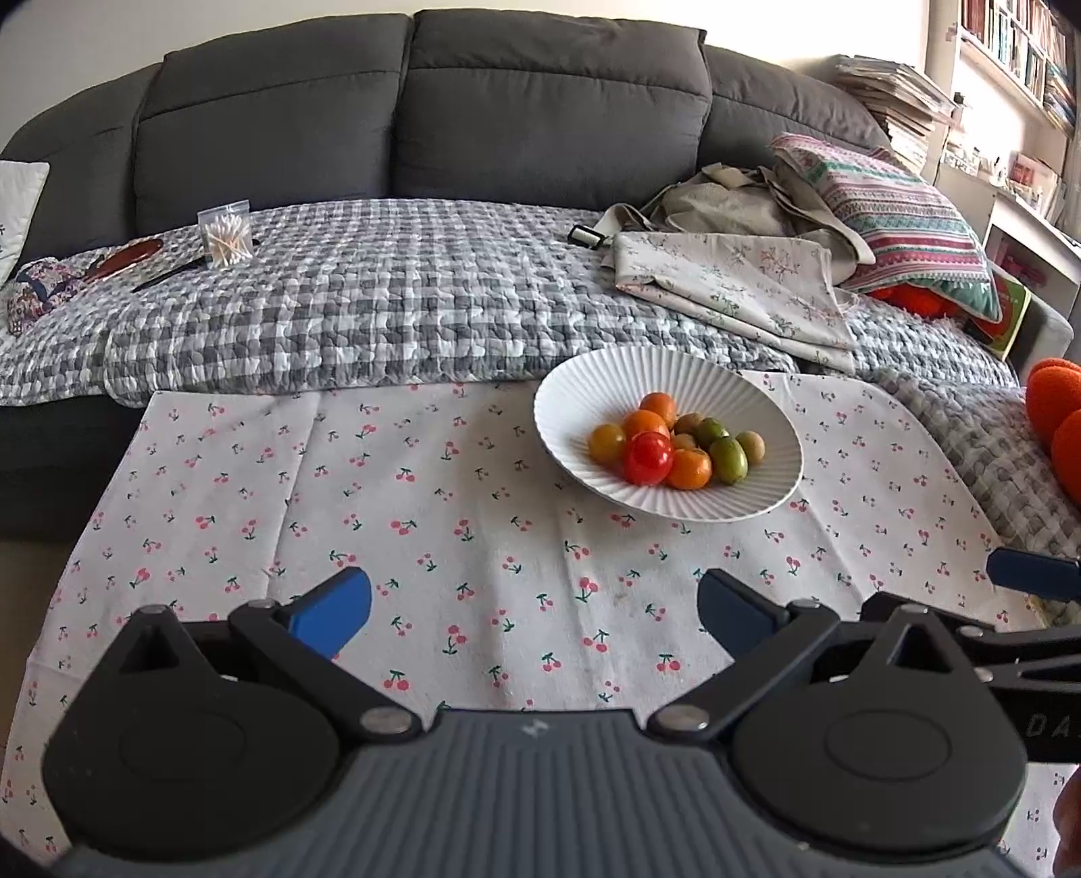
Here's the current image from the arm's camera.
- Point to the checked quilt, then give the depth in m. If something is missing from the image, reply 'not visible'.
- column 405, row 305, 0.454 m
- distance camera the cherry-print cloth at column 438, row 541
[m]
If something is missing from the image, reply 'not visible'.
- About 0.326 m from the camera.
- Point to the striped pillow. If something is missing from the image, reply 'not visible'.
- column 899, row 215
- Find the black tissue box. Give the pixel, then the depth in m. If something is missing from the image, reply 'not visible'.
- not visible
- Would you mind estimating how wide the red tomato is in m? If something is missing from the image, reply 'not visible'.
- My estimate is 0.034 m.
